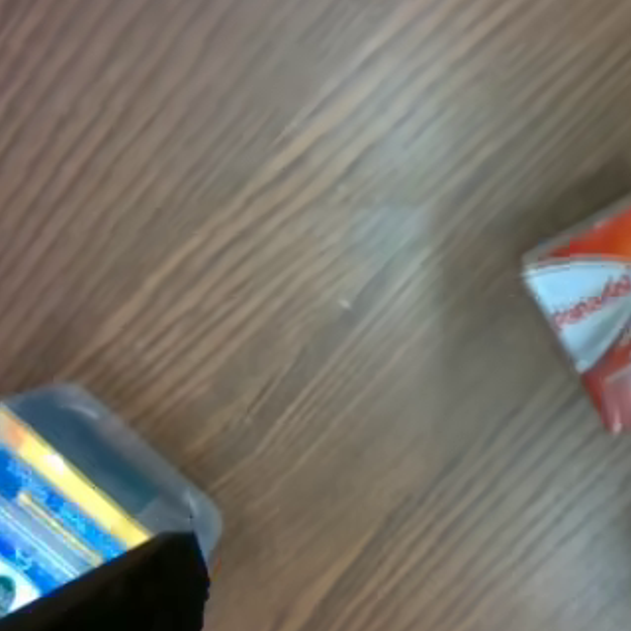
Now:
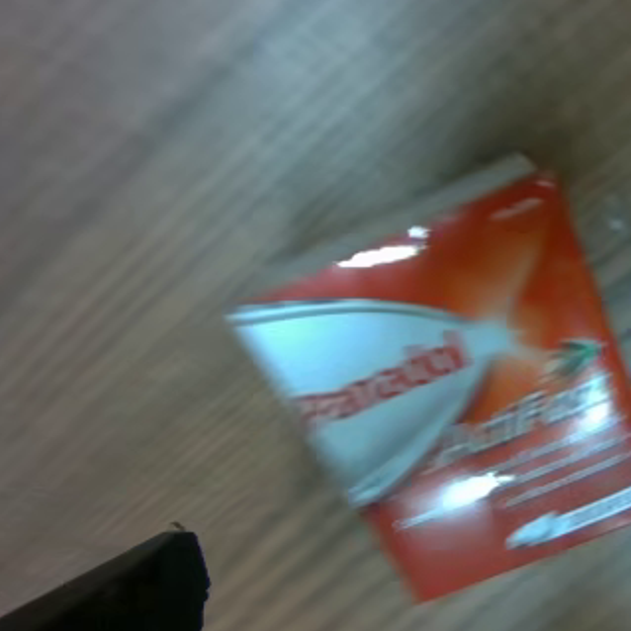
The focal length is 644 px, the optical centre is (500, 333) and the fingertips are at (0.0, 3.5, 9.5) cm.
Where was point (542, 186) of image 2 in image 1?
out of view
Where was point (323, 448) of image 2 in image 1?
[564, 340]
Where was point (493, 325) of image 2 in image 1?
out of view
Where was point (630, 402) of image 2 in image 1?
out of view
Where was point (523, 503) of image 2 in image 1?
out of view
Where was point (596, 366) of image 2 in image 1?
out of view
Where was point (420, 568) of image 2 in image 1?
[616, 409]
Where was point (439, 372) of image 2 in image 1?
[621, 293]
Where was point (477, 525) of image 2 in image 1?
out of view
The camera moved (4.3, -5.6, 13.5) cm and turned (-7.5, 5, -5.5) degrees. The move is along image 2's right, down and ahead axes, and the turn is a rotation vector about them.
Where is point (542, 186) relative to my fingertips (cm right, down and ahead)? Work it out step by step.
Same point in image 1: out of view, so can't triangulate
Depth ≈ 12.1 cm
Right of the camera = (x − centre x) × depth / focal length = (542 − 500) × 12.1 / 644 = 0.8 cm
Down from the camera = (y − centre y) × depth / focal length = (186 − 333) × 12.1 / 644 = -2.8 cm
Offset = (right, down, depth) − fingertips = (0.8, -2.8, 12.1) − (0.0, 3.5, 9.5) = (0.8, -6.3, 2.6) cm
If I closed now, would that point be between the fingertips? no
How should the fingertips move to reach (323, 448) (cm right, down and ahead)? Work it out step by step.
Same point in image 1: (564, 340)
Lens distortion: small
Corrected for the turn = (564, 340) rotated by (7.5, -5, 5.5) degrees = (511, 259)
Shift in y = 259 − 448 = -189 px
Pixels from centre = 259 − 333 = -74 px
Depth = (focal length × move down − pixels from centre × move ahead) / shift = (644 × (-5.6) − (-74) × 13.5) / (-189) = (-3606.4 − (-999)) / (-189) = -2607.4 / (-189) = 13.8 cm
Right of the camera = (x − centre x) × depth / focal length = (323 − 500) × 13.8 / 644 = -3.8 cm
Down from the camera = (y − centre y) × depth / focal length = (448 − 333) × 13.8 / 644 = 2.5 cm
Offset = (right, down, depth) − fingertips = (-3.8, 2.5, 13.8) − (0.0, 3.5, 9.5) = (-3.8, -1.0, 4.3) cm
If I closed now, would that point be between the fingertips? no
